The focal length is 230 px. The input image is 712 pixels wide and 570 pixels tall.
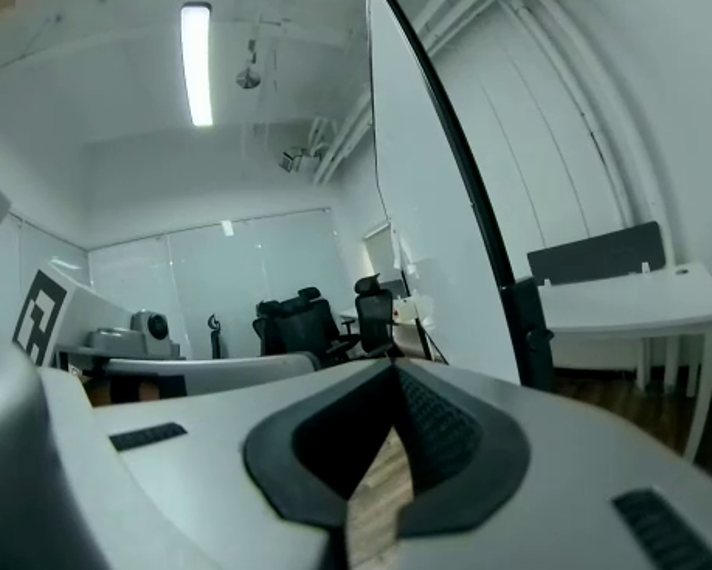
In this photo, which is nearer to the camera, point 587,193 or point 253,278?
point 587,193

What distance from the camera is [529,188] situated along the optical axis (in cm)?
117.9

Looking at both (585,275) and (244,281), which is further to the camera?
(244,281)

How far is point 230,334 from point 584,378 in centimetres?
349.6

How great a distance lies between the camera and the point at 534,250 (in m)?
1.294

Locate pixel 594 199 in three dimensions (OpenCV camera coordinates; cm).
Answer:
(131.9, -43.2, 84.7)

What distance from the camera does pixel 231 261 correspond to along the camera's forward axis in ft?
9.551

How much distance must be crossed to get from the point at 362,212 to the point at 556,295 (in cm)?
272.2

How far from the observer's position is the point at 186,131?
2.621 m

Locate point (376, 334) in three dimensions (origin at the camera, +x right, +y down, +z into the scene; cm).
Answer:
(17.1, 43.6, 205.1)

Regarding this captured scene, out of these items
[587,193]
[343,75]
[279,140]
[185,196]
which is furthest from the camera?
[279,140]

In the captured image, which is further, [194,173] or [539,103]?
[194,173]

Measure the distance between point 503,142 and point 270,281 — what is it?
298.3cm

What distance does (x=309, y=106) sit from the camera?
8.566ft

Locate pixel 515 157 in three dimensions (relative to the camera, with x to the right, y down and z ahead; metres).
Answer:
(1.046, -0.822, 1.181)

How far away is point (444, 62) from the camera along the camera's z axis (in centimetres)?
131.0

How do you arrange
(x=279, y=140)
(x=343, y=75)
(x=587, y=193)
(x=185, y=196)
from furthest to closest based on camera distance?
1. (x=279, y=140)
2. (x=185, y=196)
3. (x=343, y=75)
4. (x=587, y=193)

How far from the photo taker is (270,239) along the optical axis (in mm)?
3120

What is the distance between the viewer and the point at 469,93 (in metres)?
1.265

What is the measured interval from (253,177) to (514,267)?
336.6cm

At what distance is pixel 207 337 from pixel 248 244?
4.222 ft

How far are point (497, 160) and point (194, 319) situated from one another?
139.64 inches

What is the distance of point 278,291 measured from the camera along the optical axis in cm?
312.4
